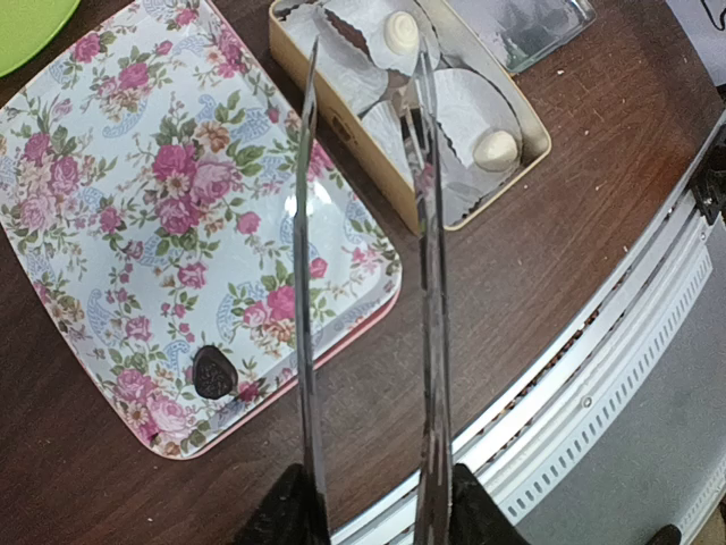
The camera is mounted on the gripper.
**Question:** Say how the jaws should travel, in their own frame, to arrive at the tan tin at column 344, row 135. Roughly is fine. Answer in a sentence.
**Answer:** The TCP reaches the tan tin after a tool-frame translation of 2 centimetres to the left, 8 centimetres up and 20 centimetres forward.

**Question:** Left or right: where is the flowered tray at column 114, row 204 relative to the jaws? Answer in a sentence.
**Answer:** To bring the tool in line with the flowered tray, nudge it left.

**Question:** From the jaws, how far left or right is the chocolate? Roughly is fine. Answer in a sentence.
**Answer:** Lining my fingers up with the chocolate takes a sideways move of 10 centimetres to the left.

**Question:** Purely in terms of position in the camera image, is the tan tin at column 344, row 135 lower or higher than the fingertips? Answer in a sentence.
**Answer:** In the camera image, the tan tin at column 344, row 135 appears higher than the fingertips.

